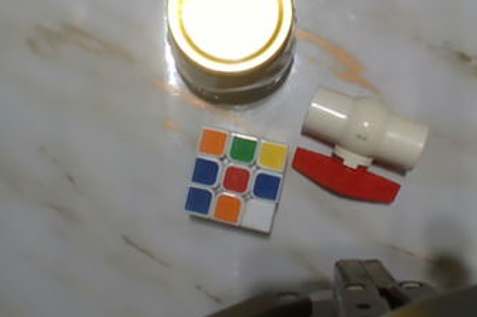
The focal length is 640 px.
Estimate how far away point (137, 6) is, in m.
0.445
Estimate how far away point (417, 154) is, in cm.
40.7
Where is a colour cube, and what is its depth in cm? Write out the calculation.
Position in the image: (238, 167)
Endpoints: (226, 224), (247, 135)
Size in the image = sqrt((247 - 226)**2 + (224 - 135)**2) = 91 px
True size ~ 5.5 cm
Depth = focal length * true size / size in the image = 640 * 5.5 / 91 = 38.7 cm
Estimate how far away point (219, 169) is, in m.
0.386
